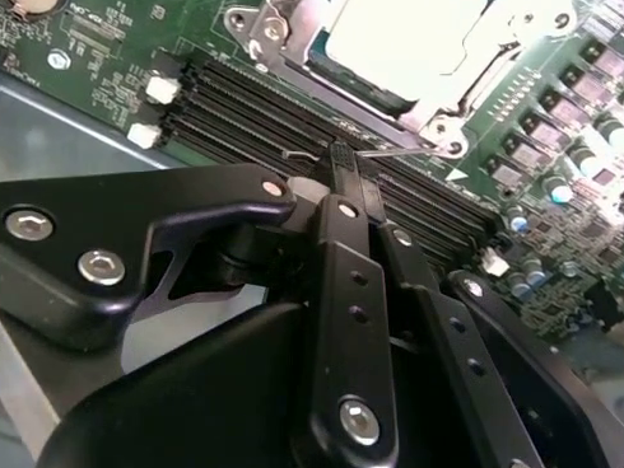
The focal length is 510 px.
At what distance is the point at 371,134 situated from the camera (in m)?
0.194

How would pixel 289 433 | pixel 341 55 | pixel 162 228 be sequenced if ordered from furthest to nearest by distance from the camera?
1. pixel 341 55
2. pixel 162 228
3. pixel 289 433

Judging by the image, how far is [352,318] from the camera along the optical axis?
81 millimetres

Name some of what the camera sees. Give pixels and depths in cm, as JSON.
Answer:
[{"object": "motherboard", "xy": [92, 48], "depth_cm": 18.0}, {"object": "cpu", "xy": [409, 14], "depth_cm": 15.9}, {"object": "socket", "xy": [283, 3], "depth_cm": 16.2}]

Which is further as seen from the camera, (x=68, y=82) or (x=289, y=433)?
(x=68, y=82)

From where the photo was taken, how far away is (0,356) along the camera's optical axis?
0.070 meters

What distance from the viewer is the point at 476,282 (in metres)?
0.122

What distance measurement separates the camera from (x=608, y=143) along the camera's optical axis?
0.187 m

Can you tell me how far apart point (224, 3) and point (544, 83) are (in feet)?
0.381

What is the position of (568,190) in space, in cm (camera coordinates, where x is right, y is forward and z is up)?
(9.9, 19.6, 1.7)

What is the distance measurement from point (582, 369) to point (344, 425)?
0.218 m

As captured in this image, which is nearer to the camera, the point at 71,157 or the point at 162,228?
the point at 162,228

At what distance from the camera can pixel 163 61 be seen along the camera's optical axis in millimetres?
165

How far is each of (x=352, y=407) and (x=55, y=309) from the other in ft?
0.134

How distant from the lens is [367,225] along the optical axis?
0.384ft

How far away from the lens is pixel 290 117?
189 millimetres

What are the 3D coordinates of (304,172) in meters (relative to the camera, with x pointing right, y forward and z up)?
(-0.003, 0.203, 0.025)

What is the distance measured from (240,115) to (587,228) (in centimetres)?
15.3
